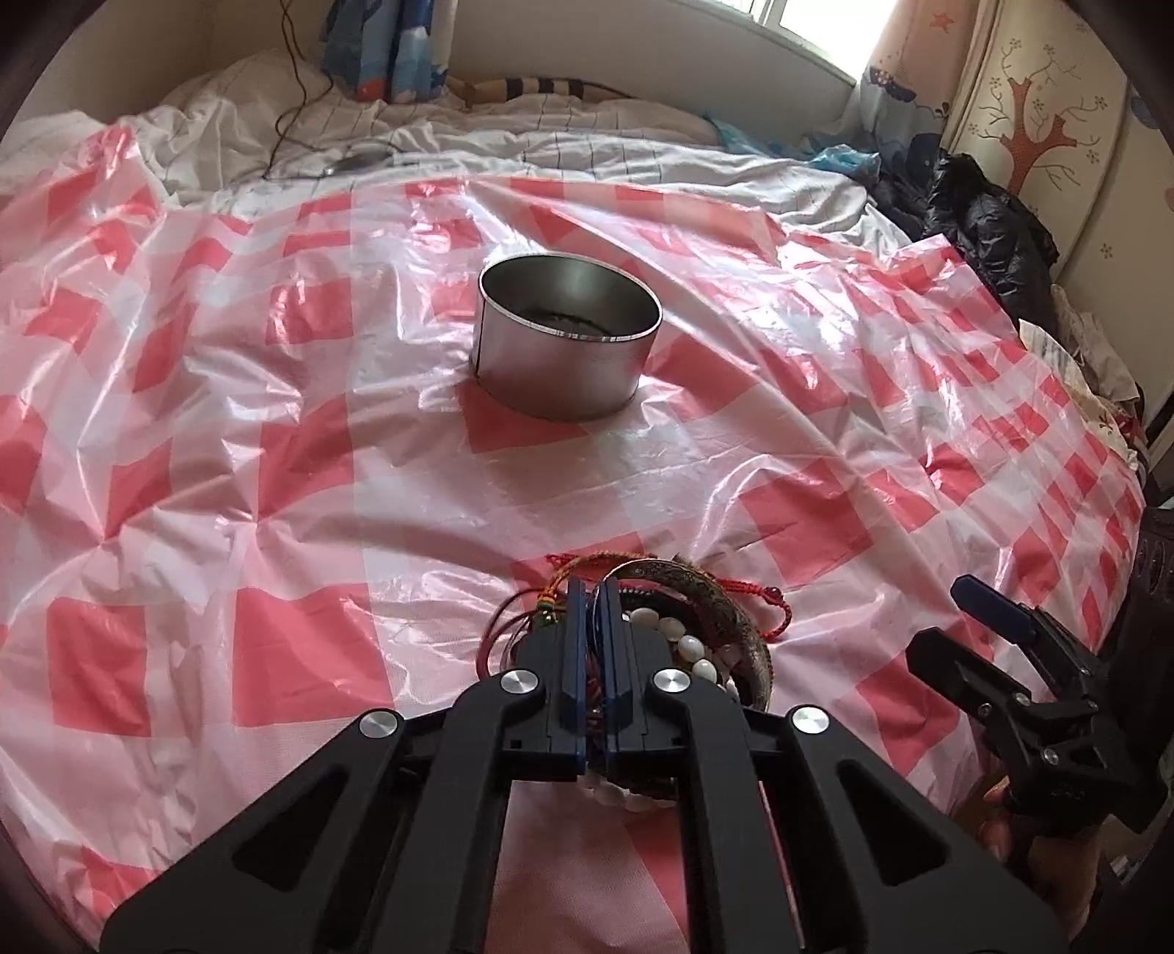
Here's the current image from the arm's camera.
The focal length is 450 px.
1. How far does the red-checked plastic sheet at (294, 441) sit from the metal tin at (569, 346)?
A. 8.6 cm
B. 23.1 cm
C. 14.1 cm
C
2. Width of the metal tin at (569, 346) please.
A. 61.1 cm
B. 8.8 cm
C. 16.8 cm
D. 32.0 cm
B
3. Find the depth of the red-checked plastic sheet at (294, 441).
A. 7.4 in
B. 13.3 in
A
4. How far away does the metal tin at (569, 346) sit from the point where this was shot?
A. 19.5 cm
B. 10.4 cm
A
